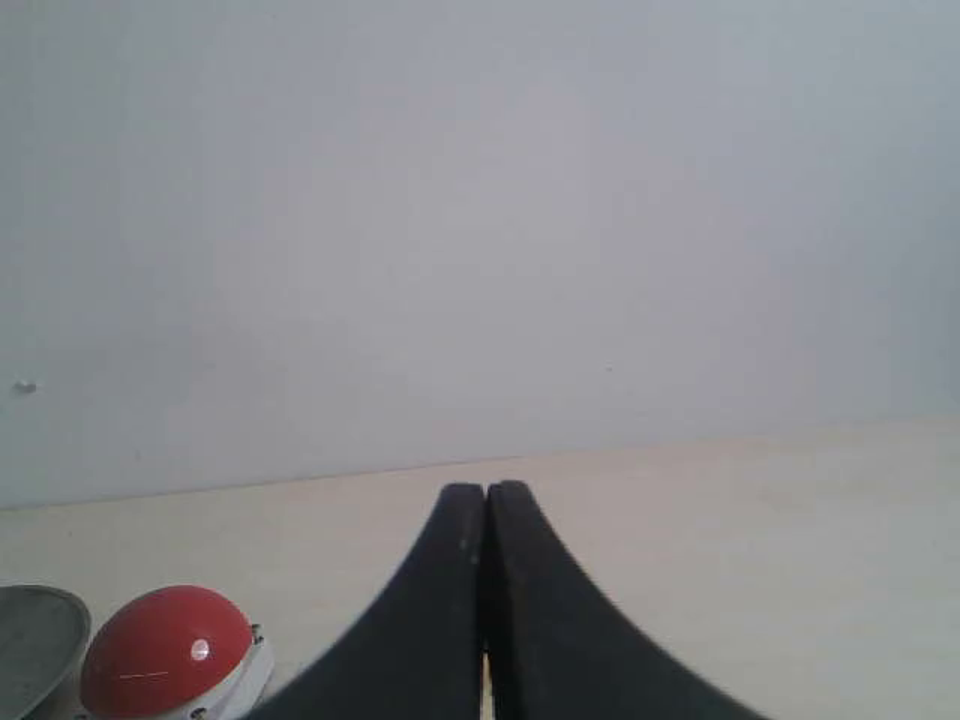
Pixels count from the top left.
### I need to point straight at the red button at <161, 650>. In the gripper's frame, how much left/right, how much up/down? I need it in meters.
You'd move 0.17 meters to the left and 0.23 meters down.

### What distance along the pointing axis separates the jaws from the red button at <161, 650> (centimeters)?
I'd say 22 centimeters.

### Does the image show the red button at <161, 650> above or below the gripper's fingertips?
In the image, the red button at <161, 650> is below the gripper's fingertips.

